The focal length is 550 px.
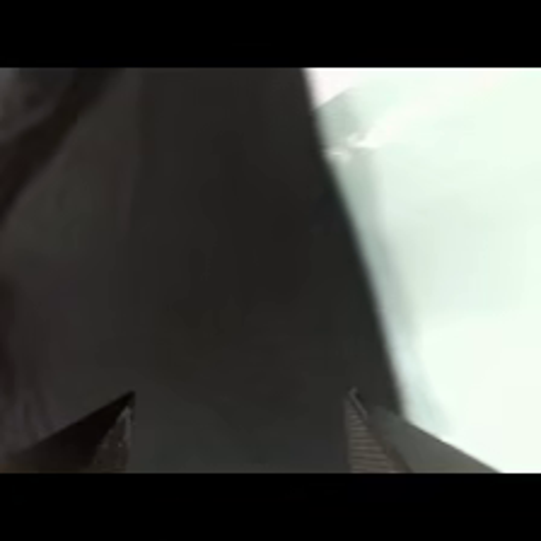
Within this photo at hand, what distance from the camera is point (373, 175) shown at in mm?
205

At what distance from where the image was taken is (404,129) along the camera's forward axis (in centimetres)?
19.3

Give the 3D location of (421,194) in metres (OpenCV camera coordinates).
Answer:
(0.066, -0.037, 0.195)

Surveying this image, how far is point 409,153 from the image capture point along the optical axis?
0.19 m

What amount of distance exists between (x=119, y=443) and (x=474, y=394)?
126 mm

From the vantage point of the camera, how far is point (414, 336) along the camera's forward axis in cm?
21.0

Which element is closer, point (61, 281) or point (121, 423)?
point (121, 423)

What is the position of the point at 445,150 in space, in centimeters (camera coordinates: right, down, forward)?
(7.1, -5.0, 18.6)

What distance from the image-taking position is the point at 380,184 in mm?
204

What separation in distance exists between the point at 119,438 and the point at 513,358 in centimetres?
13.4

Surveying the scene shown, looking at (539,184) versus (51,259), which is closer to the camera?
(539,184)

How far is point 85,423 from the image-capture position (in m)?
0.16

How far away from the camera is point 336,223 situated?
0.21 metres

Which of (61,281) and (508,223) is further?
(61,281)

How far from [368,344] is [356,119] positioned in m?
0.09

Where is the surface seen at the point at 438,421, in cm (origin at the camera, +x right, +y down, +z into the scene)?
(7.8, 4.6, 21.2)

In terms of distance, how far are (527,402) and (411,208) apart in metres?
0.08

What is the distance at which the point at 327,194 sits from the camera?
0.21m

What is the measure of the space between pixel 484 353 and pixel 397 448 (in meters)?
0.07

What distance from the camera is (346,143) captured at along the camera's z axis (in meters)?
0.21

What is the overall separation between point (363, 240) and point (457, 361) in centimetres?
5.6
